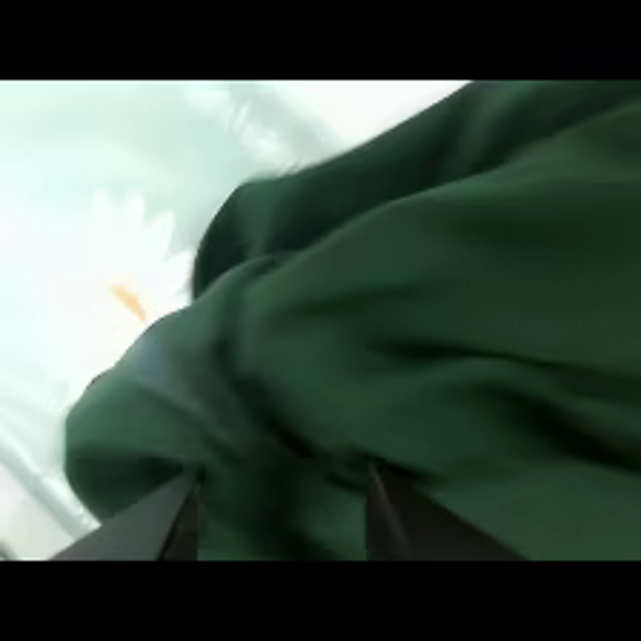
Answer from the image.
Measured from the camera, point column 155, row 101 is 29.8 cm away.
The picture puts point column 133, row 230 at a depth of 32.6 cm.
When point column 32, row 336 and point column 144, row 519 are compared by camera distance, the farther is point column 32, row 336.
